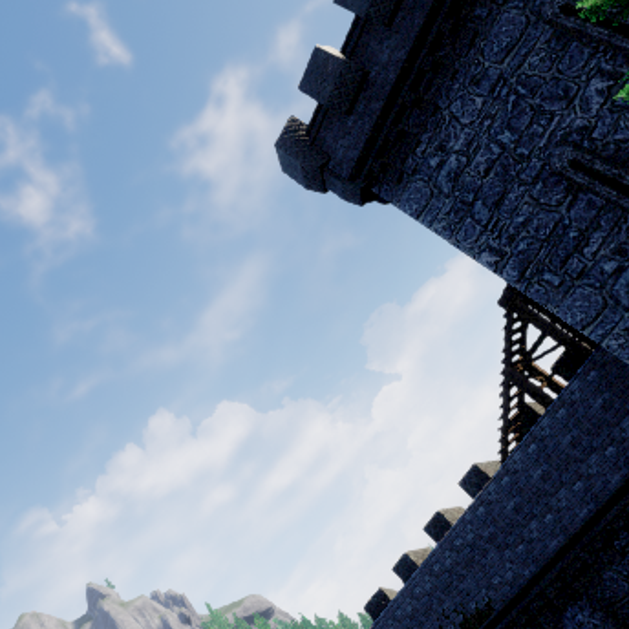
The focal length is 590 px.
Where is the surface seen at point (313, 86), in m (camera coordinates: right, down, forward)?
(-0.08, -6.73, 16.50)

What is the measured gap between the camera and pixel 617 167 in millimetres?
13299

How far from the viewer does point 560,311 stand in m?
14.8

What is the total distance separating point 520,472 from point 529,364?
3.65m

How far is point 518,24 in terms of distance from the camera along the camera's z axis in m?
13.9

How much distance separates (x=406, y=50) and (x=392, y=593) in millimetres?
24819

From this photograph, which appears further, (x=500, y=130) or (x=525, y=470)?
(x=525, y=470)

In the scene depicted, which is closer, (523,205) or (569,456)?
(523,205)

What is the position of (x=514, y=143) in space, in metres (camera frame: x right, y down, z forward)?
(4.84, -4.30, 14.53)

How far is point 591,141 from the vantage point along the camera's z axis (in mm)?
13547

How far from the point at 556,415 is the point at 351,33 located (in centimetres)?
1264

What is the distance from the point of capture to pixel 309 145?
17.5m

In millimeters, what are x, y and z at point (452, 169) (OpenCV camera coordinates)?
(3580, -3957, 15587)

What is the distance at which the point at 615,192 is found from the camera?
13.4 m

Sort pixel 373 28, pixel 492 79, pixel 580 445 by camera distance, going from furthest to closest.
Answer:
pixel 580 445, pixel 373 28, pixel 492 79

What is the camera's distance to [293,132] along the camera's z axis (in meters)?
17.8

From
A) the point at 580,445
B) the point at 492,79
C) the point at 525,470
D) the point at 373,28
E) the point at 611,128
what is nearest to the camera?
the point at 611,128

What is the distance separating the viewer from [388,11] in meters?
14.9

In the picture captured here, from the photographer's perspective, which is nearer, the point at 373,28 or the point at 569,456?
the point at 373,28

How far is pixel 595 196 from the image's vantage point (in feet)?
45.1

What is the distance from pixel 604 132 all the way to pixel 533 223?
2533 millimetres

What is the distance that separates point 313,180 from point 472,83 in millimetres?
5345

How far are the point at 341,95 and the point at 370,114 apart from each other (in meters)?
0.99
